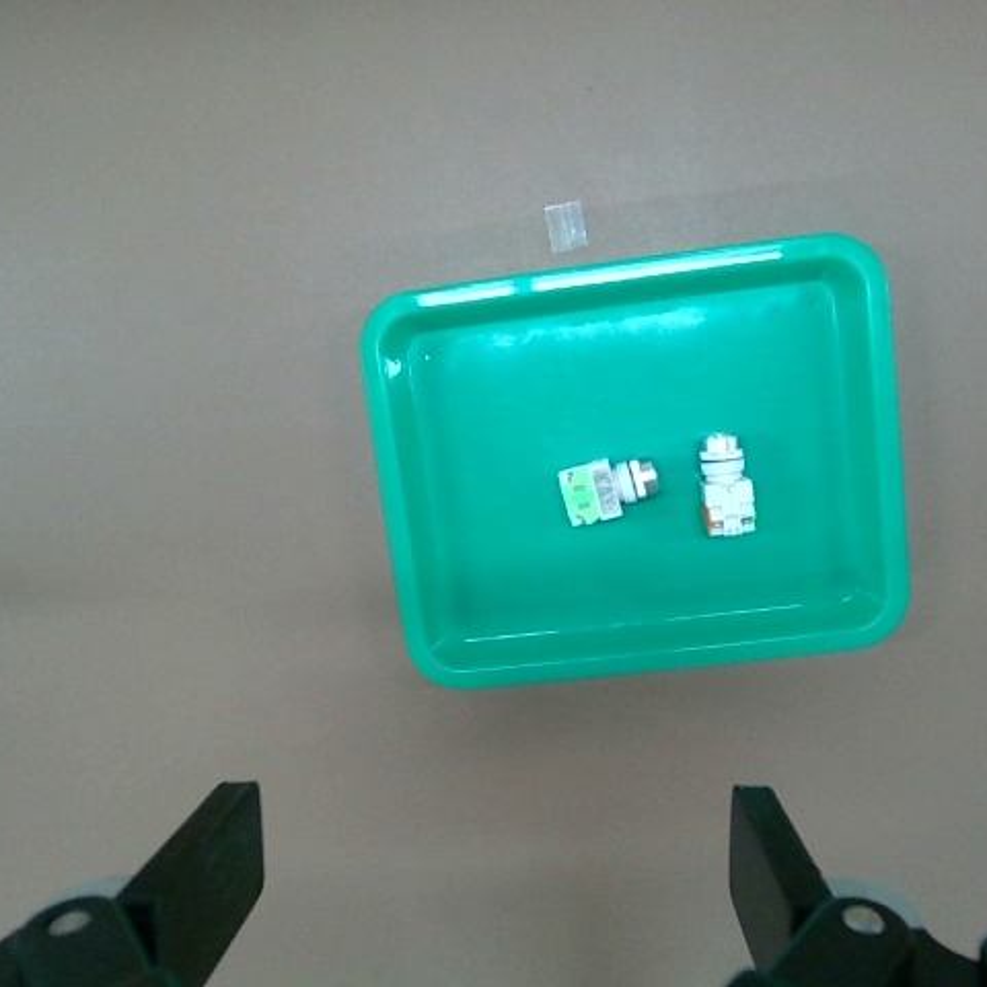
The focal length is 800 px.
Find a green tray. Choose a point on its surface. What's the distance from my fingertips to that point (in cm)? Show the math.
Where the fingertips would meet: pixel (499, 803), depth: about 16.4 cm
Green tray: pixel (508, 381), depth: about 53.3 cm
Ahead = object depth - fingertip depth = 53.3 - 16.4 = 36.9 cm
Right of the fingertips: about -1.7 cm
Down from the fingertips: about -14.3 cm
Straight-line distance = sqrt(ahead^2 + right^2 + down^2) = sqrt(36.9^2 + (-1.7)^2 + (-14.3)^2) = 39.6 cm
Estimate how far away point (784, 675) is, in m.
0.558
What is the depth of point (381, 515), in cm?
55.8
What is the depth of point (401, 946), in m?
0.619
